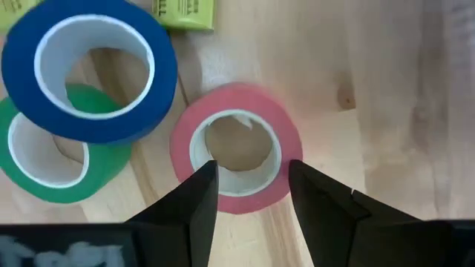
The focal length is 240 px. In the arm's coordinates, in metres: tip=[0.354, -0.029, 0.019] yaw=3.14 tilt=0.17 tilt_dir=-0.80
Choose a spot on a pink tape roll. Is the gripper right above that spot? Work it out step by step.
Pink tape roll: at (236, 151)
Where the gripper would land: (261, 154)
Offset right in the picture ≈ -0.014 m
Offset up in the picture ≈ 0.001 m
Picture right, in the arm's axes = (cos(yaw), sin(yaw)) = (cos(3.14), sin(3.14)) = (-1.000, 0.002)
Picture up, in the arm's axes = (-sin(yaw), cos(yaw)) = (-0.002, -1.000)
Move = offset right × picture right + offset up × picture up = -0.014 × (-1.000, 0.002) + 0.001 × (-0.002, -1.000) = (0.014, -0.001) m
Target = tip + move = (0.354, -0.029) + (0.014, -0.001) = (0.368, -0.030) m
Length of the move = √(0.014² + (-0.001)²) = 0.014 m
Lined up (within 0.02 m)? 0.014 < 0.02, so yes
